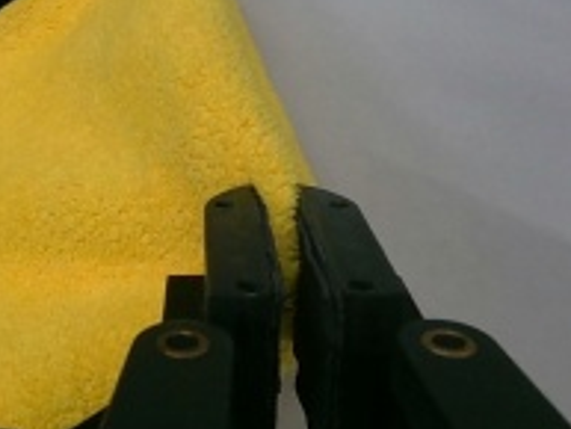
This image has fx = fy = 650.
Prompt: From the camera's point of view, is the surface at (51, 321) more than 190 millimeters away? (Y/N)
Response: N

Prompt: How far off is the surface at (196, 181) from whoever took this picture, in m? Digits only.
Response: 0.142

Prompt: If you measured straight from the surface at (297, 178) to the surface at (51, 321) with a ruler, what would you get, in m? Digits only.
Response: 0.068

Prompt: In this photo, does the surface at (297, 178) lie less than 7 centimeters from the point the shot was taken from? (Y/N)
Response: N

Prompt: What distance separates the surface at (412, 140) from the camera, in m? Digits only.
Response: 0.164

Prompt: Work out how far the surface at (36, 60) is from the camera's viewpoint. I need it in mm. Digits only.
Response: 192

